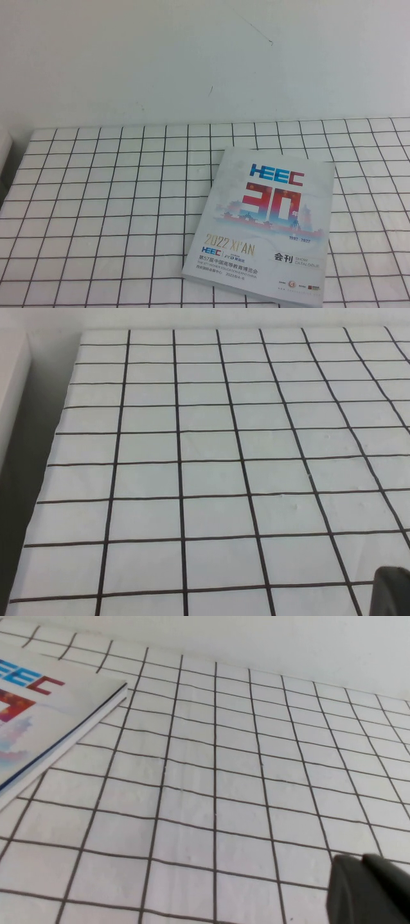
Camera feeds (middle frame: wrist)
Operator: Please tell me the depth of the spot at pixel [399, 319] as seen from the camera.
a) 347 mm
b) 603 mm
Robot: b)
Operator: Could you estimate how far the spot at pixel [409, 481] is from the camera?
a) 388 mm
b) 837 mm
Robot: a)
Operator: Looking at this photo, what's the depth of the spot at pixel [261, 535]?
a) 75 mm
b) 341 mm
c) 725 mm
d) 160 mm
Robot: b)
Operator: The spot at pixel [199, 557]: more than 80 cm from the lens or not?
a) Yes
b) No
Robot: b)
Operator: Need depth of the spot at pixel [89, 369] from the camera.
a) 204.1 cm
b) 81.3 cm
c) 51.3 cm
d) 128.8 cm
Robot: c)
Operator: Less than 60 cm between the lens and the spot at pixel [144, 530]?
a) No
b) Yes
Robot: b)
